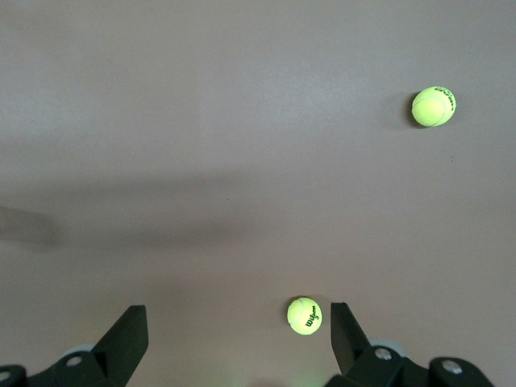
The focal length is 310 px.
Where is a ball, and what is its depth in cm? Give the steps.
Pixel: (304, 315)
Edges: (304, 297), (304, 334)
Size in the image = 334 - 297 = 37 px
Physical size ≈ 7.0 cm
Depth = focal length × physical size / size in the image = 310 × 7.0 / 37 = 58.6 cm
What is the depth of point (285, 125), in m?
0.570
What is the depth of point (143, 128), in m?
0.570
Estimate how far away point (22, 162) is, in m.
0.581
